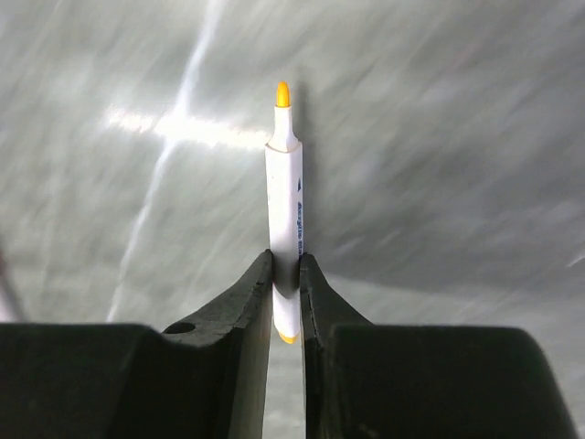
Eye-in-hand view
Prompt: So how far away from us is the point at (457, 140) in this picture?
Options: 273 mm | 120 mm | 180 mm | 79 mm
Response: 120 mm

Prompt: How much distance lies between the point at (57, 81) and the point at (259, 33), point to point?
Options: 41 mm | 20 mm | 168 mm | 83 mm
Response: 83 mm

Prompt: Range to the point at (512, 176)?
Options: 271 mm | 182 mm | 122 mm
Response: 122 mm

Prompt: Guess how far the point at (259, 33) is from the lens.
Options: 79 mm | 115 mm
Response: 115 mm

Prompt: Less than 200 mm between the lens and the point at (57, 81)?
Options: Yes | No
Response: Yes

